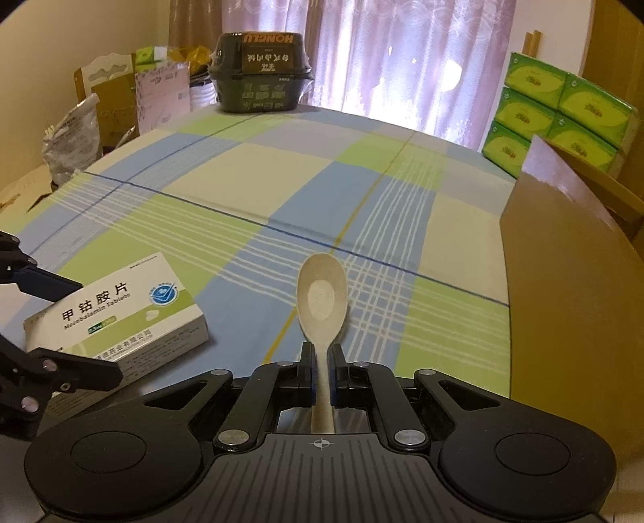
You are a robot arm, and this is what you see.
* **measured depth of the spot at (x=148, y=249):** 23.3 centimetres.
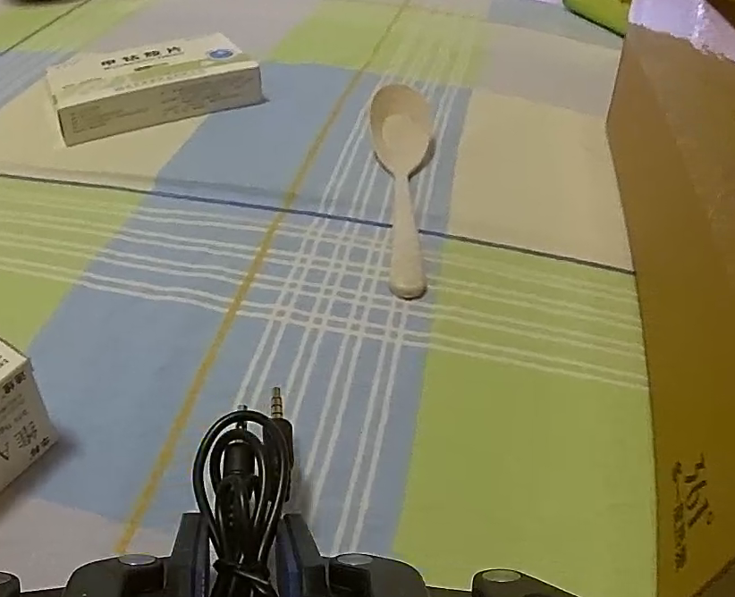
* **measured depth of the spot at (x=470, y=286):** 27.6 centimetres.
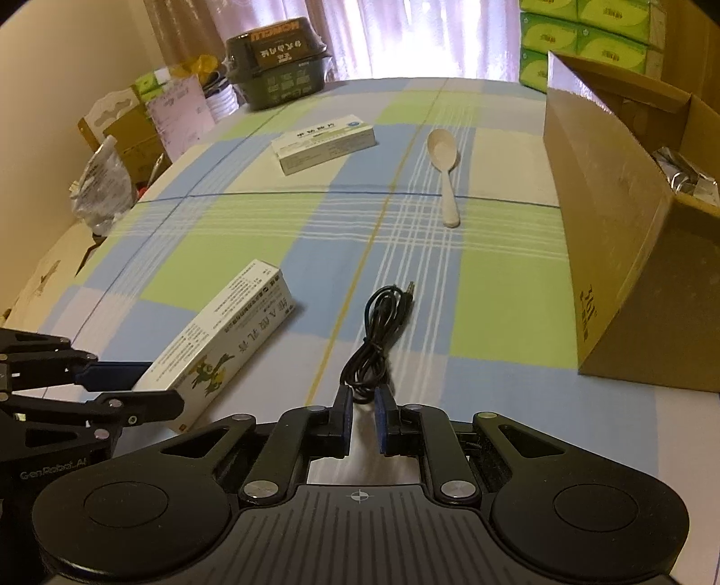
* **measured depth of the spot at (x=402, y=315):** 21.6 centimetres.
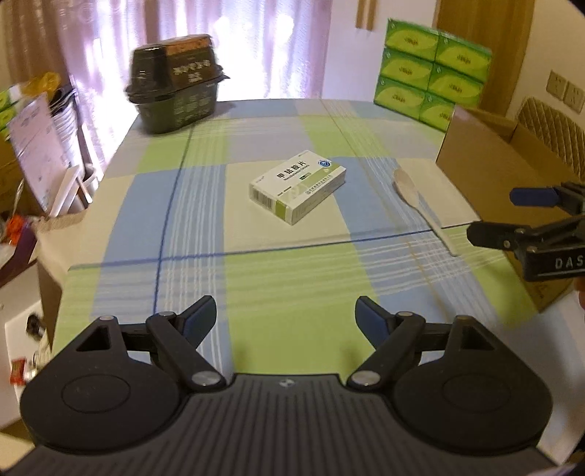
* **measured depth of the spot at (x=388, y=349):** 7.4 centimetres.
